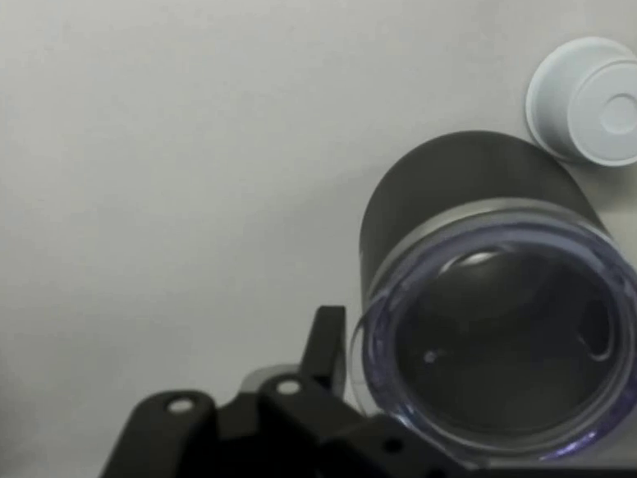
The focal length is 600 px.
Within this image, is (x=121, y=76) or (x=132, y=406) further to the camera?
(x=132, y=406)

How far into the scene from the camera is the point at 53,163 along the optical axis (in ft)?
0.919

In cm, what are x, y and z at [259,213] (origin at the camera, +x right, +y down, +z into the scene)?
(-2.6, -1.2, 27.8)

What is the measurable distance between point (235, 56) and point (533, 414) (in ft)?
0.593

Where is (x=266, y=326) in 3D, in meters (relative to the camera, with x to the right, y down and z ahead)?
(-0.025, 0.043, 0.300)

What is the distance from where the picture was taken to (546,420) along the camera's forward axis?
0.525 ft

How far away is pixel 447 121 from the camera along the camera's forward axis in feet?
0.831

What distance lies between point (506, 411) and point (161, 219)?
182 mm

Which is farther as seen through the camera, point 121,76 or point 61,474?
point 61,474

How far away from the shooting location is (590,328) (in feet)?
0.507

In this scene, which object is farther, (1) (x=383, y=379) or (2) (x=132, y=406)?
(2) (x=132, y=406)

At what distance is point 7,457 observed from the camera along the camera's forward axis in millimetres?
347

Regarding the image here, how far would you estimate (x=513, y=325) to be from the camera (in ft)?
0.526

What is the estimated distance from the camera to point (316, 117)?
10.21 inches

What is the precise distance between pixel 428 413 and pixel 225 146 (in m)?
0.153

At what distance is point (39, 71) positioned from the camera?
266 mm

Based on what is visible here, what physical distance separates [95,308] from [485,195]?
0.708ft

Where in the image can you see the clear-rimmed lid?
(506, 337)
